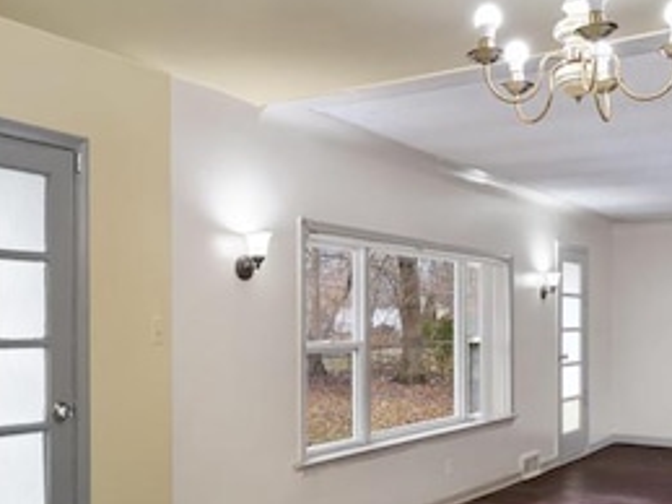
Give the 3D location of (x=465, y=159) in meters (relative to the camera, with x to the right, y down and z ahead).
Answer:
(0.90, -0.62, 5.64)

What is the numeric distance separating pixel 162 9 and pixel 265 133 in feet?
4.42

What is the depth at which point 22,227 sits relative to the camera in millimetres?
3175

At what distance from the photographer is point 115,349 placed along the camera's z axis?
135 inches

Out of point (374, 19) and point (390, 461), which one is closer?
point (374, 19)

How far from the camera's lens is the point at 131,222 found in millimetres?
3563

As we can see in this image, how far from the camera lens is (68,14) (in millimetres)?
3084

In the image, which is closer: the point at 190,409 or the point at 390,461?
the point at 190,409

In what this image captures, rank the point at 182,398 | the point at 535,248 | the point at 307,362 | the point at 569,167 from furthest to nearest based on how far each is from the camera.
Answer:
the point at 535,248 → the point at 569,167 → the point at 307,362 → the point at 182,398

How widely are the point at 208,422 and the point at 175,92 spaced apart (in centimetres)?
154

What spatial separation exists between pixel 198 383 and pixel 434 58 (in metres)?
1.81

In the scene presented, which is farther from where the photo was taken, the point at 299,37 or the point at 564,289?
the point at 564,289

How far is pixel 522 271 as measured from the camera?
266 inches

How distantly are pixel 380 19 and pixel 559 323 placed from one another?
4885mm

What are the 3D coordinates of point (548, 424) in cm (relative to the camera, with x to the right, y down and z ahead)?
(190, 154, 704)

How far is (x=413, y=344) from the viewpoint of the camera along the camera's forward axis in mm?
5678

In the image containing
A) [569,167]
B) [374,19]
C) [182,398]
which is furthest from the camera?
[569,167]

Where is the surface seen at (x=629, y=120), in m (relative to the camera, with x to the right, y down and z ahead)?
(1.62, -0.71, 4.51)

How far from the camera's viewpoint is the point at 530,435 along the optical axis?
6.72 m

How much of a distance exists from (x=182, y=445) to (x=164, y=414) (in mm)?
198

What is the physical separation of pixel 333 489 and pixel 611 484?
2953 mm

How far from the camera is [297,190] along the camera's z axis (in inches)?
177

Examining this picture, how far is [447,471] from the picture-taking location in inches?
221
